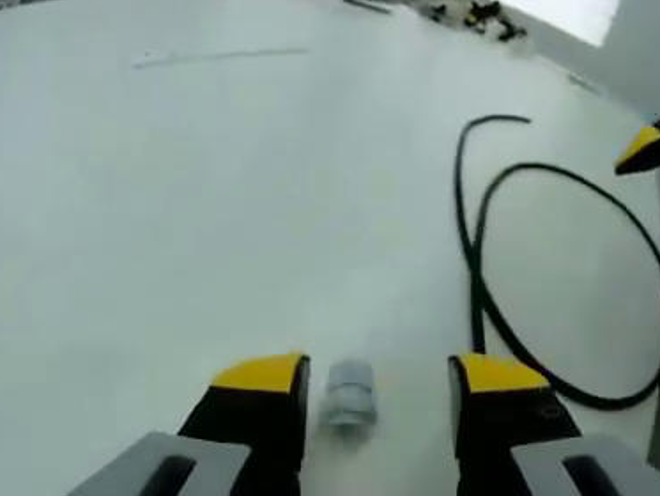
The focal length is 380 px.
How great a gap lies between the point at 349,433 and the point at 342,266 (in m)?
0.100

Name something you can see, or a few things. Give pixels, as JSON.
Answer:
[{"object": "small grey cable gland", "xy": [349, 399]}]

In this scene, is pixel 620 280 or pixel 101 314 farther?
pixel 620 280

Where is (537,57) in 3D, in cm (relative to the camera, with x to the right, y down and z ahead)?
(94.8, -85.7, 136.9)

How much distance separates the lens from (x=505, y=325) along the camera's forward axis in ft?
0.656

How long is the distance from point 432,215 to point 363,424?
17.2 cm

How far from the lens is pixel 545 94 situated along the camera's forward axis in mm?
746

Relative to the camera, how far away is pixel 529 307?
220 mm

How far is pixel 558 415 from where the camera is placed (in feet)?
0.238

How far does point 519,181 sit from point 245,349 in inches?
12.55

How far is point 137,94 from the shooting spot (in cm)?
31.6

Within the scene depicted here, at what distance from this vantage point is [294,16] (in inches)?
28.36

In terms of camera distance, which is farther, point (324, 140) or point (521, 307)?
point (324, 140)

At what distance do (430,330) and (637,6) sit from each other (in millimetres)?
2392

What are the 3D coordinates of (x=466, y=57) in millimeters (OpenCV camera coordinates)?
(343, -480, 819)

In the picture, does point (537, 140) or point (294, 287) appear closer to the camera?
point (294, 287)

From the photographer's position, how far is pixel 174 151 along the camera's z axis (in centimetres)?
26.3

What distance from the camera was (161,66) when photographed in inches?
14.77
